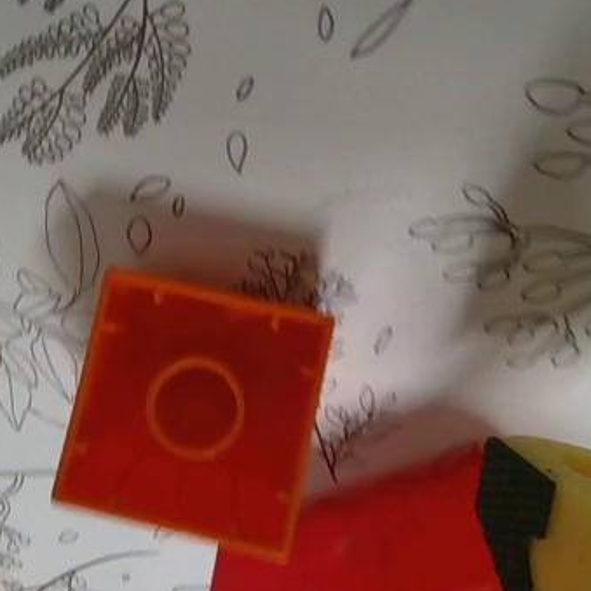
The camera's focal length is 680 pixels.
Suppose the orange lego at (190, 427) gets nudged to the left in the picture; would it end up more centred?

No

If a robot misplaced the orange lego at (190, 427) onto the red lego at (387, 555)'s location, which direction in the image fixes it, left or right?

Left

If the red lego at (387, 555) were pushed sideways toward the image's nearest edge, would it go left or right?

Right

